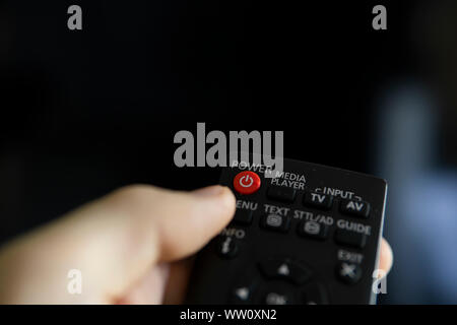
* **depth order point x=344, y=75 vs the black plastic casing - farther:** Point x=344, y=75
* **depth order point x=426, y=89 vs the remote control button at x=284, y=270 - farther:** Point x=426, y=89
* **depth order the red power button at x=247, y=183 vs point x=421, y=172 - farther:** Point x=421, y=172
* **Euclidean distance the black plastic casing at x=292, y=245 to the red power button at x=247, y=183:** 1 in
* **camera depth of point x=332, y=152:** 13 in
